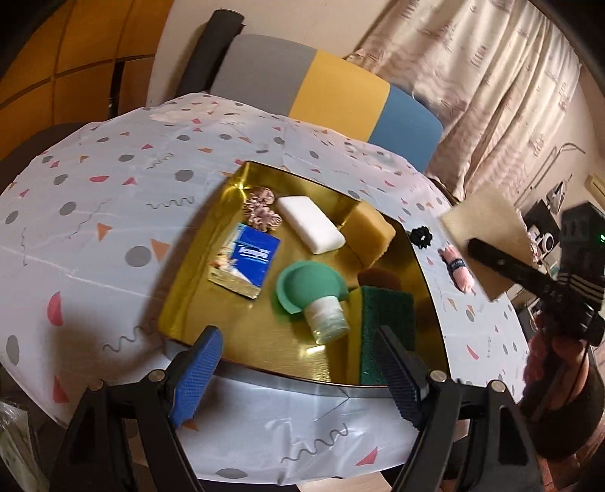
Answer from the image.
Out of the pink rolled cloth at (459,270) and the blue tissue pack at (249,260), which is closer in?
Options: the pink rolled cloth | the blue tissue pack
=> the blue tissue pack
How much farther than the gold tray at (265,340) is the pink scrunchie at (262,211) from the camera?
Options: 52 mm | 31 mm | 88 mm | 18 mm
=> 88 mm
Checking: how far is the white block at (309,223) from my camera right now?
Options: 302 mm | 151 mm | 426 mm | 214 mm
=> 302 mm
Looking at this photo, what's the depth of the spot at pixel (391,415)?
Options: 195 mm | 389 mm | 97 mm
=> 195 mm
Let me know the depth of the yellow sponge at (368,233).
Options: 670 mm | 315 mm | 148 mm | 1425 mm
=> 315 mm
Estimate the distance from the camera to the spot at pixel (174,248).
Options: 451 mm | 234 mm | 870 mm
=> 234 mm
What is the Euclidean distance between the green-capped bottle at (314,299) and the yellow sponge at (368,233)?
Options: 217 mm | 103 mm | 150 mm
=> 150 mm
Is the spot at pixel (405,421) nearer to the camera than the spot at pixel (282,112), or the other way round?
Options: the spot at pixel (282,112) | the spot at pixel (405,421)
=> the spot at pixel (405,421)
